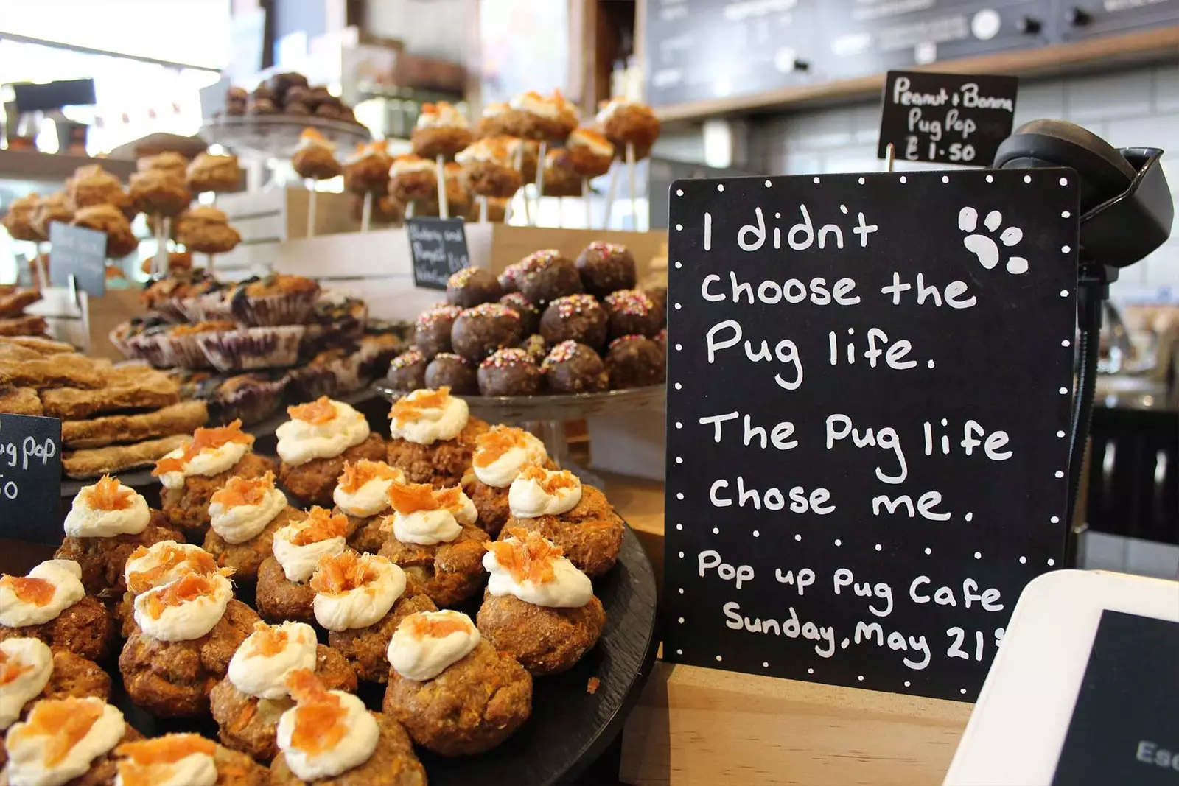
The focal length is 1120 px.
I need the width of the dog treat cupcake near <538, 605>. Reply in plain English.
The real width of the dog treat cupcake near <538, 605> is roughly 4.4cm.
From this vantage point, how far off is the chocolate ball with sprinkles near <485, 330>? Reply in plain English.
The chocolate ball with sprinkles near <485, 330> has a depth from the camera of 61.7cm.
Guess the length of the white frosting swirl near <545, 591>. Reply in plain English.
In the real world, the longest dimension of the white frosting swirl near <545, 591> is about 3.8cm.
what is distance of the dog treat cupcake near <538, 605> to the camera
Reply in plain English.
The dog treat cupcake near <538, 605> has a depth from the camera of 41.0cm.
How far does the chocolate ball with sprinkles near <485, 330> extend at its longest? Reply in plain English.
Along its longest axis, the chocolate ball with sprinkles near <485, 330> measures 4.0cm.
